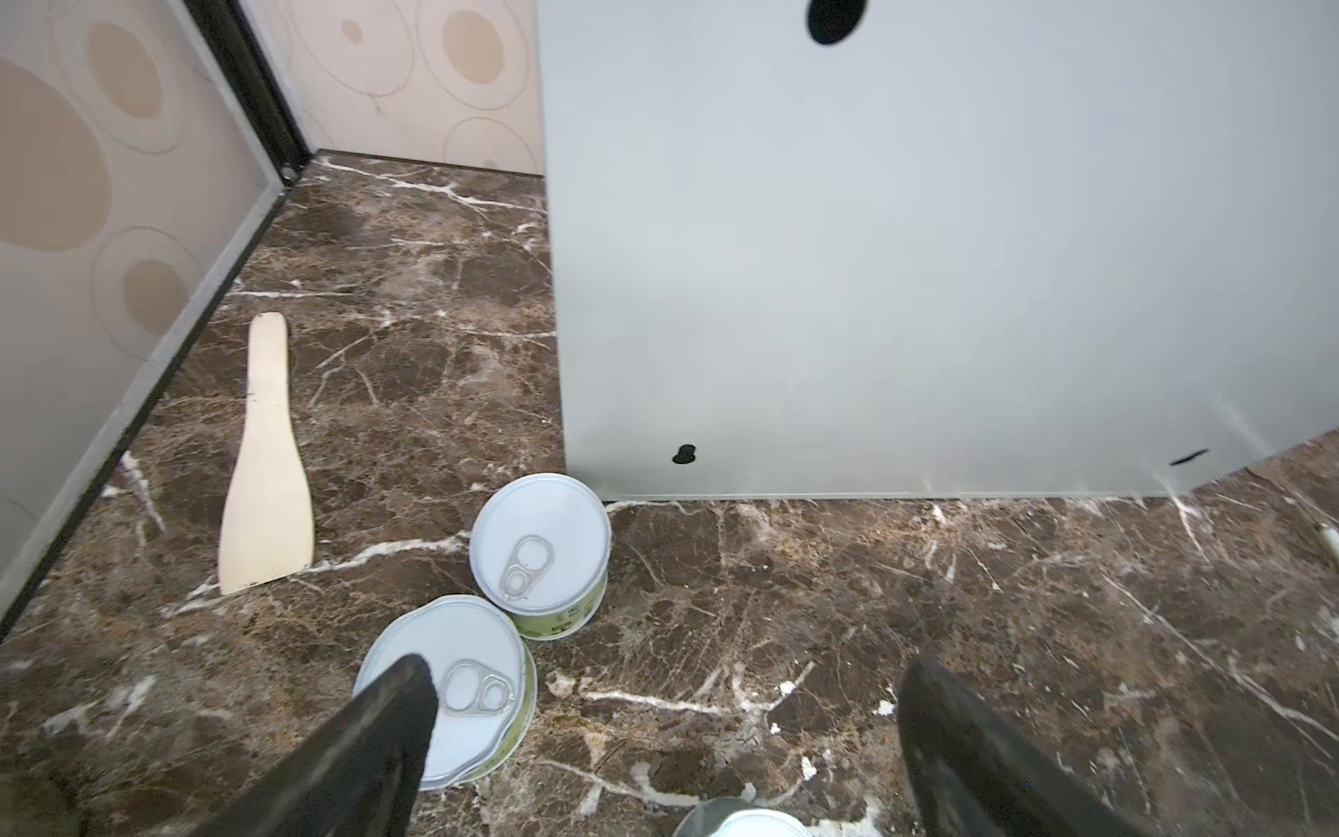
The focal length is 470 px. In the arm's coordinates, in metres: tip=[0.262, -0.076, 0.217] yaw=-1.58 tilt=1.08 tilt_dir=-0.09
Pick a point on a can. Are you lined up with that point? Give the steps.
Can: pixel (541, 538)
Spot straight below the gripper: (605, 740)
Offset right in the picture ≈ -0.043 m
Offset up in the picture ≈ 0.085 m
Picture right, in the arm's axes = (cos(yaw), sin(yaw)) = (cos(-1.58), sin(-1.58)) = (-0.009, -1.000)
Picture up, in the arm's axes = (-sin(yaw), cos(yaw)) = (1.000, -0.009)
Move = offset right × picture right + offset up × picture up = -0.043 × (-0.009, -1.000) + 0.085 × (1.000, -0.009) = (0.085, 0.042) m
Target = tip + move = (0.262, -0.076) + (0.085, 0.042) = (0.347, -0.034) m
Length of the move = √(0.085² + 0.042²) = 0.095 m
Lined up (within 0.02 m)? 0.095 ≥ 0.02, so no
